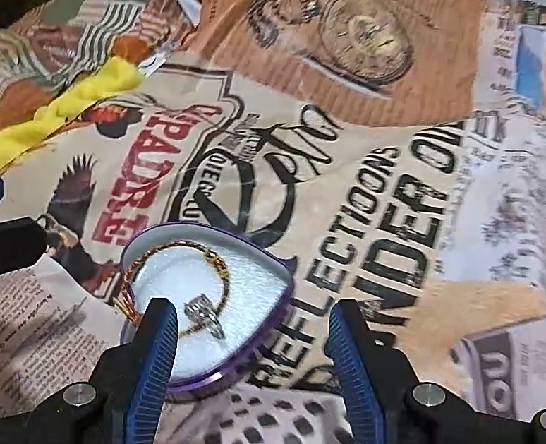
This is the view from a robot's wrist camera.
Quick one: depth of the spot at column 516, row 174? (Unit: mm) Approximately 305 mm.
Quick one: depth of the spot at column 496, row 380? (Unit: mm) Approximately 190 mm.
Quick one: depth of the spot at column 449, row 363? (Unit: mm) Approximately 195 mm.
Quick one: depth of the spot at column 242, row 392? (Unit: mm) Approximately 221 mm.
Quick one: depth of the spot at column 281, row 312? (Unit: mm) Approximately 231 mm.
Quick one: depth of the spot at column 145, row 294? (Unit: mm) Approximately 233 mm.
